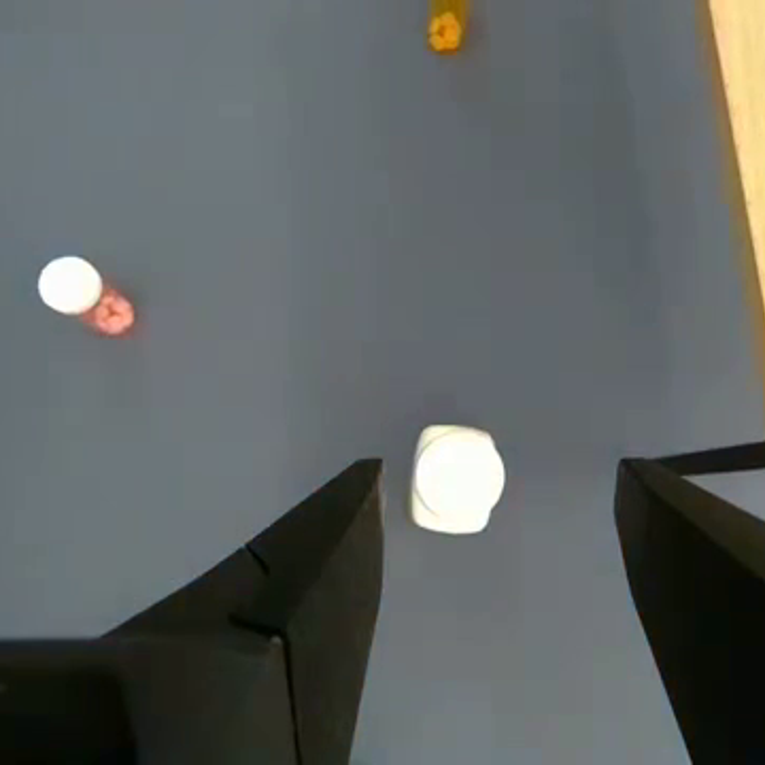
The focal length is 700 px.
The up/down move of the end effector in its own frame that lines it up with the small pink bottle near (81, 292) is 2.0 cm down.
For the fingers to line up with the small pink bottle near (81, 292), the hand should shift 18.4 cm left.
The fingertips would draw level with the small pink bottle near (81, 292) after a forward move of 22.0 cm.
